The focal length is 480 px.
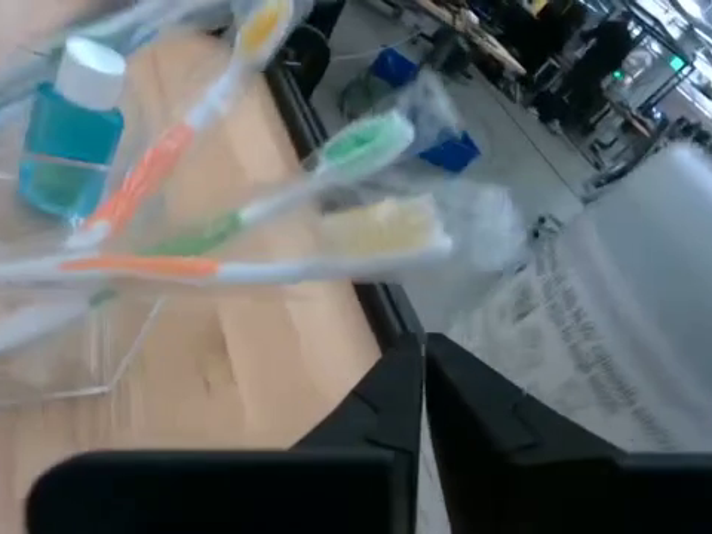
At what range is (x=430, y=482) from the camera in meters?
0.156

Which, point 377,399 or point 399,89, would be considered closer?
point 377,399

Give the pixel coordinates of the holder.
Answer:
[39,318]

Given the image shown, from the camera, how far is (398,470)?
3.4cm

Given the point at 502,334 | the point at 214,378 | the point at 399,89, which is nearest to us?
the point at 502,334

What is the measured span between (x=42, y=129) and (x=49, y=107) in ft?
0.042

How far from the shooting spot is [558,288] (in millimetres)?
141

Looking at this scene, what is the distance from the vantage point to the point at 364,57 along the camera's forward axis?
131.34 inches

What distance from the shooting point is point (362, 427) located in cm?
6.3

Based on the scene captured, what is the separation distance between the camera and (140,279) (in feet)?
0.557

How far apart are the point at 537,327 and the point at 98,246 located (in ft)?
0.520

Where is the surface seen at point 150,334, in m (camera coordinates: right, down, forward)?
(-0.101, 0.033, 0.239)

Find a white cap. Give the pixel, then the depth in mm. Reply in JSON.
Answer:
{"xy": [91, 70], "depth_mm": 193}

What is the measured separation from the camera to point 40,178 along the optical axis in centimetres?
23.2

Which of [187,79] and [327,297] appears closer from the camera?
[327,297]

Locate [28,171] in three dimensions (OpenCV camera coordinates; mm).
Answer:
(-155, -45, 232)

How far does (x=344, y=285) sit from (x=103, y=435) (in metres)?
0.189

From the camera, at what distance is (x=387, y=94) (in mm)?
2959

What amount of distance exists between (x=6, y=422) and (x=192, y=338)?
85mm
